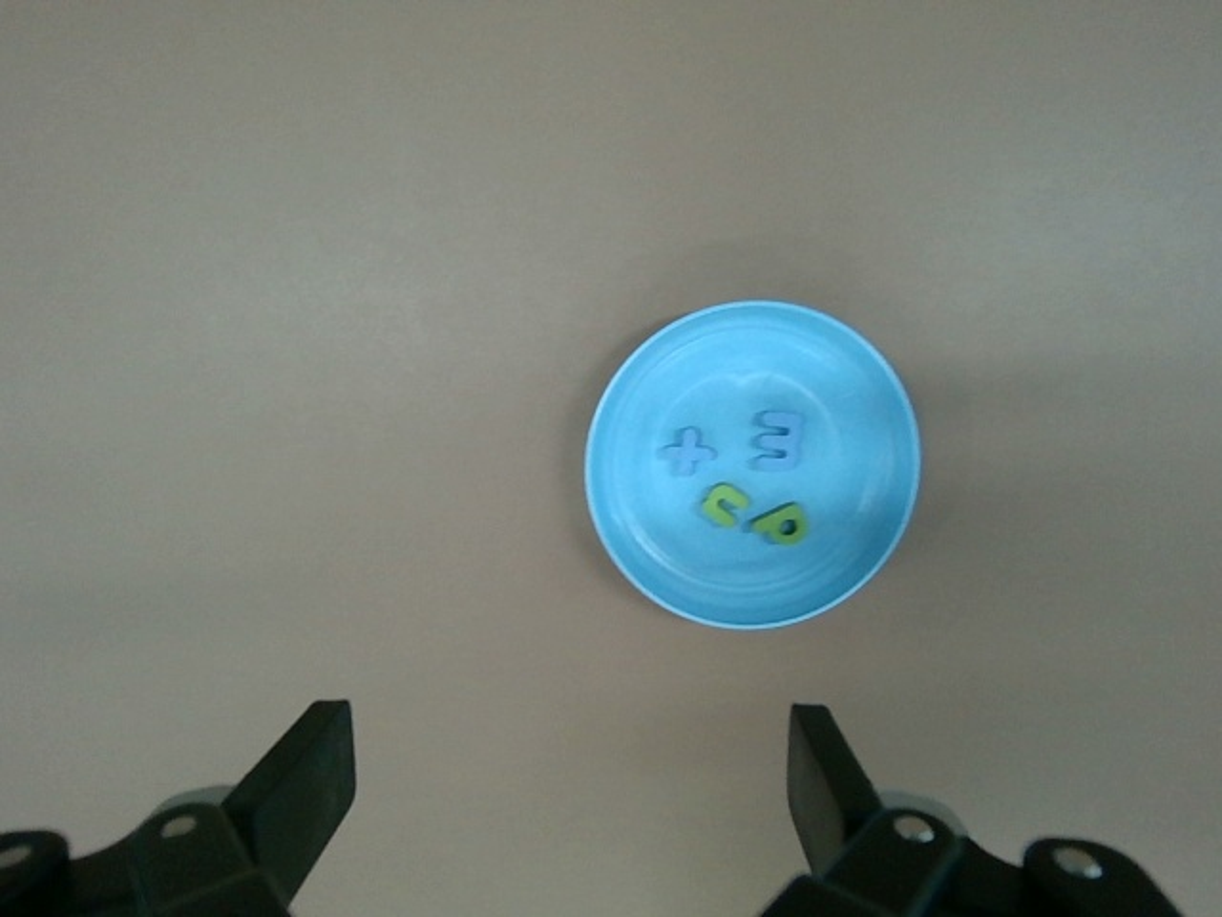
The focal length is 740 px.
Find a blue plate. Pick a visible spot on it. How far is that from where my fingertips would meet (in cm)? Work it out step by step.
Where the fingertips would meet: at (570, 746), depth ≈ 16.4 cm
Blue plate: at (753, 449), depth ≈ 46.4 cm
Forward = object depth − fingertip depth = 46.4 − 16.4 = 30.0 cm
Right of the fingertips ≈ 9.6 cm
Down from the fingertips ≈ -7.3 cm
Total distance = √(forward² + right² + down²) = √(30.0² + 9.6² + (-7.3)²) = 32.3 cm
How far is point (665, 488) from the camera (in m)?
0.468
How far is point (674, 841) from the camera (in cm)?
51.3
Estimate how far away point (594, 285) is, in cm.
45.3
